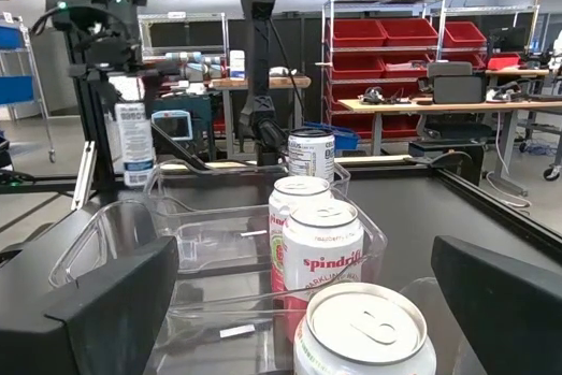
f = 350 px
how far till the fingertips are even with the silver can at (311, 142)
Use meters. approx. 0.309 meters
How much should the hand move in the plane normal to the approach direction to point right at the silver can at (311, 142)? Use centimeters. right: 3.4 centimeters, then down: 3.8 centimeters
